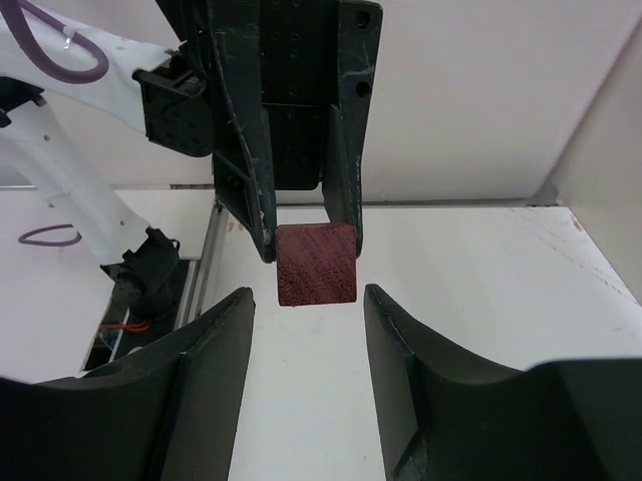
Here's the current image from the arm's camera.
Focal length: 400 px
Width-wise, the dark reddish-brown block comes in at 30 millimeters.
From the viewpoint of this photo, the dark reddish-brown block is 150 millimeters away.
